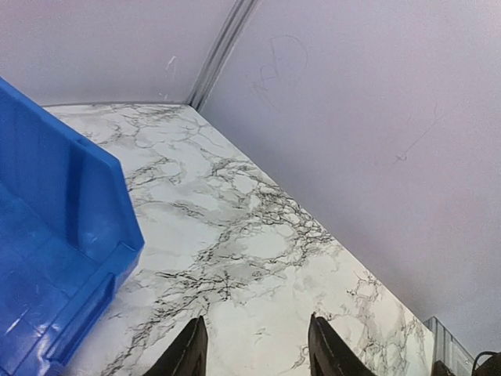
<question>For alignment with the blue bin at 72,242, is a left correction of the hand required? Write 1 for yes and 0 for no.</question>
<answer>1</answer>
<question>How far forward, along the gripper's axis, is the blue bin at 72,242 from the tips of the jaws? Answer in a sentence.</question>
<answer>The blue bin at 72,242 lies ahead of the gripper tips, along the gripper axis, by 3.8 in.</answer>
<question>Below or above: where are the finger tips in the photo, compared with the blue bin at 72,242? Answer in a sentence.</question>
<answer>The finger tips appear below the blue bin at 72,242 in the photo.</answer>
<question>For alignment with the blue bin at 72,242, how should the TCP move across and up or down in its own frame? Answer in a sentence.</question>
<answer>To center the blue bin at 72,242 on the tool axis, the gripper moves 6.5 in left and 1.4 in down.</answer>
